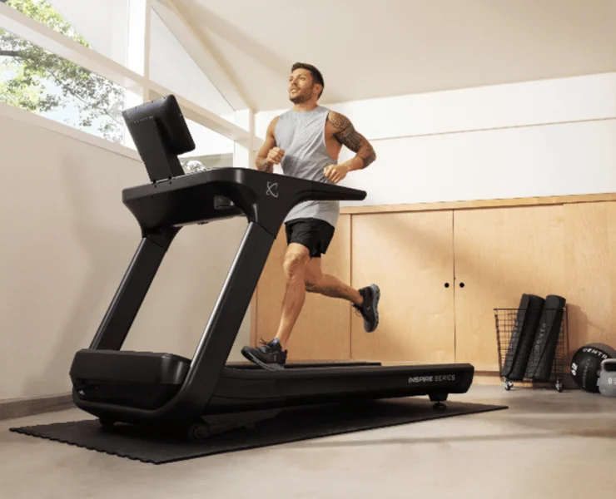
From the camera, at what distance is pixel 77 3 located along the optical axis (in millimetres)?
4242

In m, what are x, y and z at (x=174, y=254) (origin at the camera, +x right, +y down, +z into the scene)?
(-0.88, 0.03, 4.41)

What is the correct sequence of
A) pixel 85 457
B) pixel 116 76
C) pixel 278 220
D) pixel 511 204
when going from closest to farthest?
pixel 85 457 → pixel 278 220 → pixel 116 76 → pixel 511 204

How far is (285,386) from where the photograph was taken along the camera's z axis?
254cm

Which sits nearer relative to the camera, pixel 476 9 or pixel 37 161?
pixel 37 161

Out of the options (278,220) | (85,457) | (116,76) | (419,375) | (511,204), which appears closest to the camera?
(85,457)

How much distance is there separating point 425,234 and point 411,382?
2.22 meters

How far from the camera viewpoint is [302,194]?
2.60 meters

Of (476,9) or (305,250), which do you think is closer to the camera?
(305,250)

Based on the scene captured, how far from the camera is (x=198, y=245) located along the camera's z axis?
4695mm

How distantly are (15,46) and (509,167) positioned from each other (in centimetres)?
345

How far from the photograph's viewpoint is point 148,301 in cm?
412

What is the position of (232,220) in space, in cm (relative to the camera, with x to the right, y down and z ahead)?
(-59, -22, 525)

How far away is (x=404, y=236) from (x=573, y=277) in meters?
1.26

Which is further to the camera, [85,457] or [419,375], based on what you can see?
[419,375]

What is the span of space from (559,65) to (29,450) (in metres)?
4.24

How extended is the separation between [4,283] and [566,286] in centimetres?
362

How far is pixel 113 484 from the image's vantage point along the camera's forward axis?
172cm

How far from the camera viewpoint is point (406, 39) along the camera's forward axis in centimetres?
481

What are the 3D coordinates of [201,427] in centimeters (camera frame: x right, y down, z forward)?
(-37, 61, 231)

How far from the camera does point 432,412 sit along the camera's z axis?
10.4ft

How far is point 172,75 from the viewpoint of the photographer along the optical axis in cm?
505

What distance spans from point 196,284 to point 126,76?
1.44 meters
